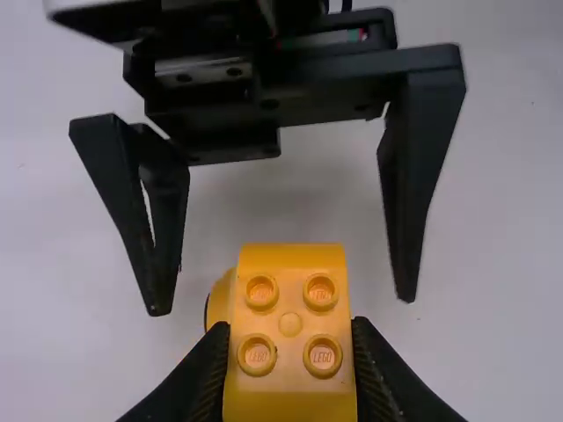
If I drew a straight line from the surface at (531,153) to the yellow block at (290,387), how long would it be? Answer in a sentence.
Between the surface at (531,153) and the yellow block at (290,387), the distance is 0.224 metres.
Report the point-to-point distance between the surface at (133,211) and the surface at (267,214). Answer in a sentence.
The distance separating the surface at (133,211) and the surface at (267,214) is roughly 0.101 metres.
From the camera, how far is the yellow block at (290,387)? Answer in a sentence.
The distance from the camera to the yellow block at (290,387) comes out to 0.082 metres.
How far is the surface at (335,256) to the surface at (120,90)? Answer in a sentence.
The distance separating the surface at (335,256) and the surface at (120,90) is roughly 0.280 metres.
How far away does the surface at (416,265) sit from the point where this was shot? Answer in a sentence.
The distance from the camera to the surface at (416,265) comes out to 0.122 metres.
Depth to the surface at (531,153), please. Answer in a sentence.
In camera coordinates, the surface at (531,153) has a depth of 0.220 metres.
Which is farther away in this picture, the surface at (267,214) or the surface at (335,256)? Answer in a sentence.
When the surface at (267,214) and the surface at (335,256) are compared by camera distance, the farther is the surface at (267,214).
